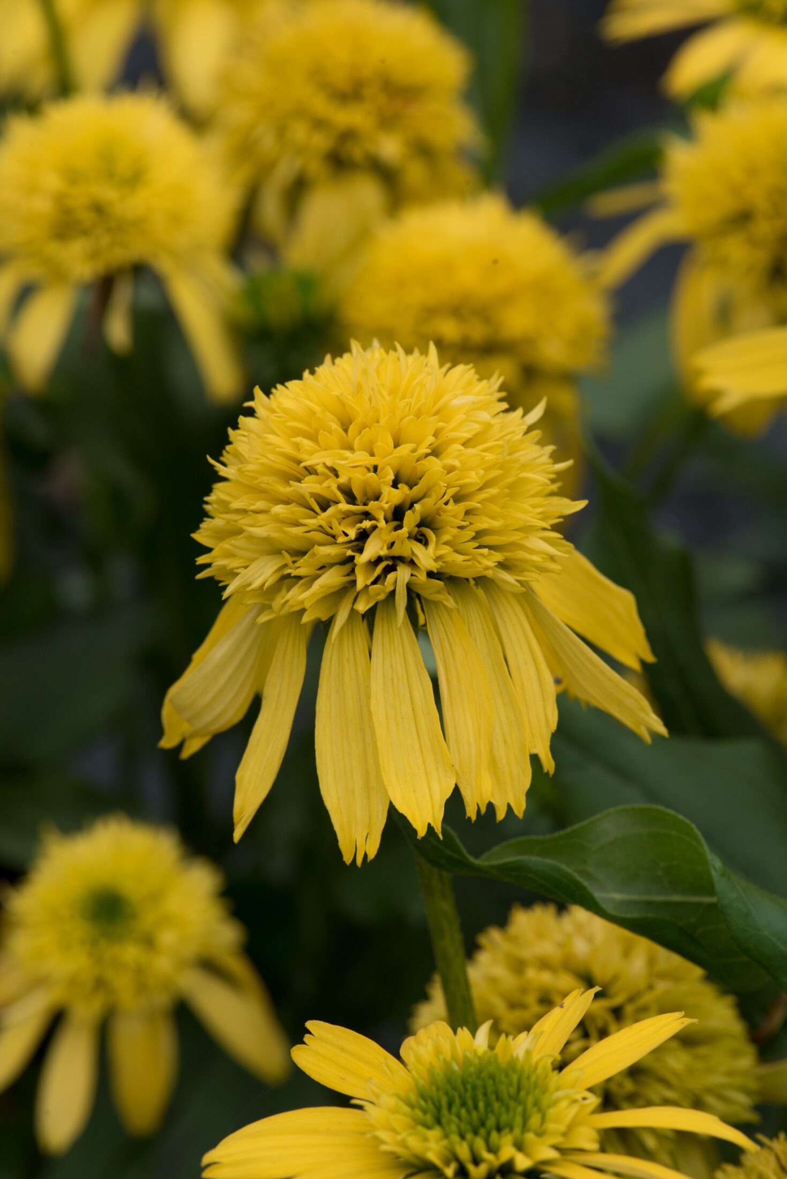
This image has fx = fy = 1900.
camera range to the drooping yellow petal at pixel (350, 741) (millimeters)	248
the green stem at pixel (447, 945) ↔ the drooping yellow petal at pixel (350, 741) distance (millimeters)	33
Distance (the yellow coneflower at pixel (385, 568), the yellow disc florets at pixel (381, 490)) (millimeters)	11
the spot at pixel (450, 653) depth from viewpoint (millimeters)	250
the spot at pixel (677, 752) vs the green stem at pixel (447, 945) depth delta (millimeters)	65
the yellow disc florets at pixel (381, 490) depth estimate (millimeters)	256
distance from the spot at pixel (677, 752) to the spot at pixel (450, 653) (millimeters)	85
